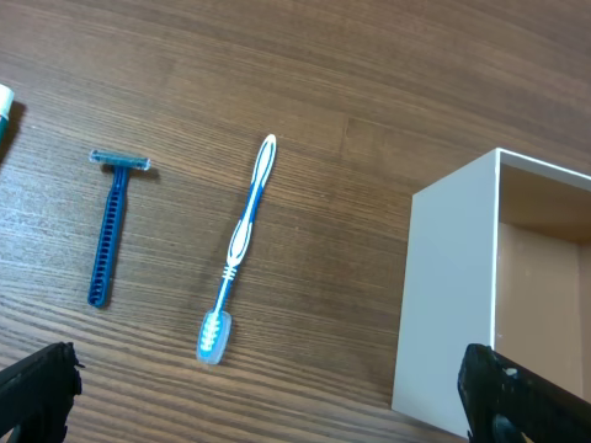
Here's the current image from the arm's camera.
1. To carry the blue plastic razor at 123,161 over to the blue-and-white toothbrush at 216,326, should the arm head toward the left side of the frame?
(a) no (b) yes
(a)
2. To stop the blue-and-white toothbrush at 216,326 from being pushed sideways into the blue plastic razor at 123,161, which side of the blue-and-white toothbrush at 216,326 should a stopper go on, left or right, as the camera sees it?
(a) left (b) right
(a)
